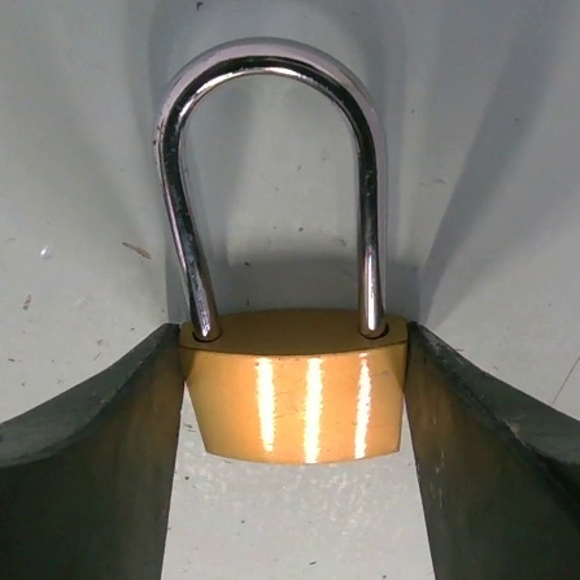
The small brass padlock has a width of 0.046 m.
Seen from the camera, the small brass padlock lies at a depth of 0.130 m.
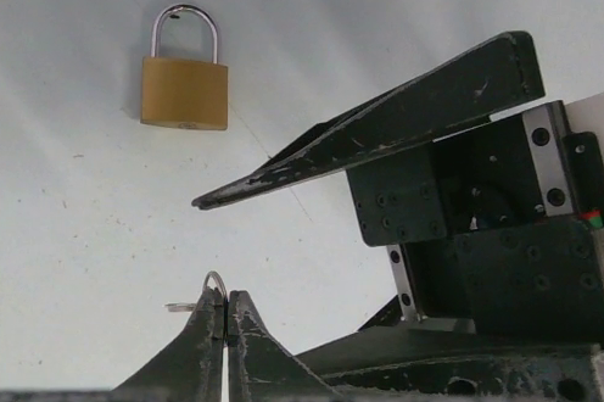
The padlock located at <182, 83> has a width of 0.063 m.
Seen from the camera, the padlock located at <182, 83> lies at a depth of 0.395 m.
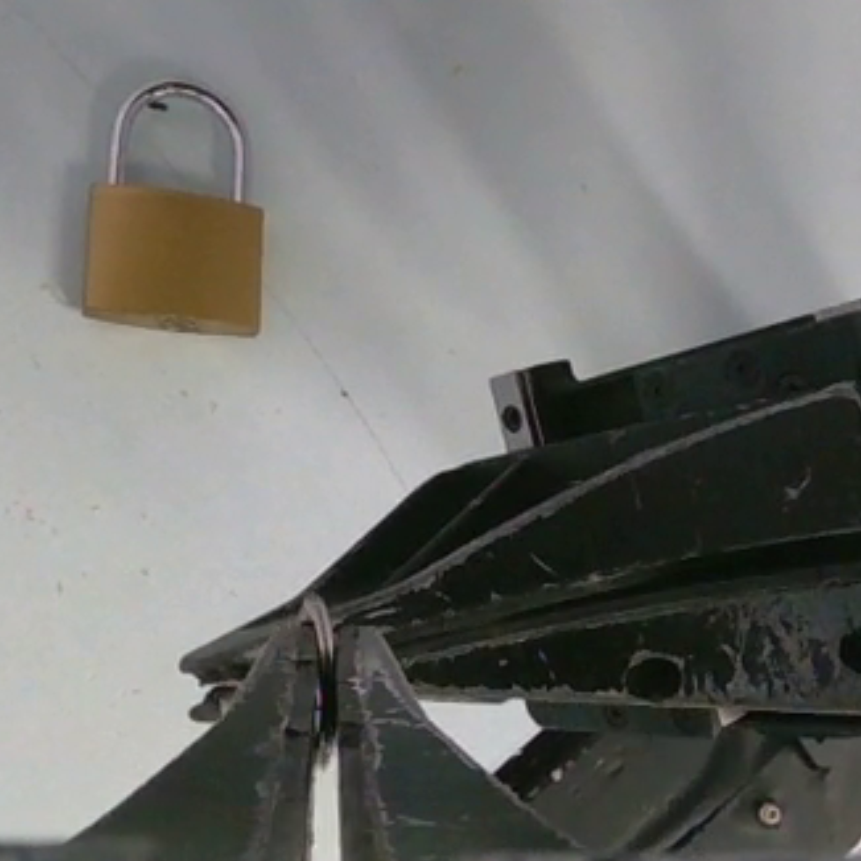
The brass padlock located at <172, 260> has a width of 0.065 m.
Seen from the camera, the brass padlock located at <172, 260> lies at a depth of 0.422 m.
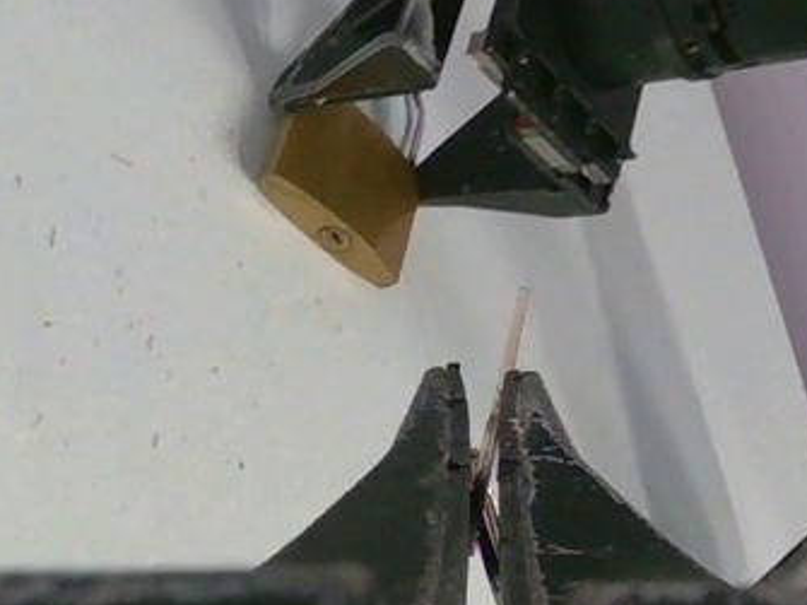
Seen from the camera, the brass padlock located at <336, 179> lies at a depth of 0.363 m.
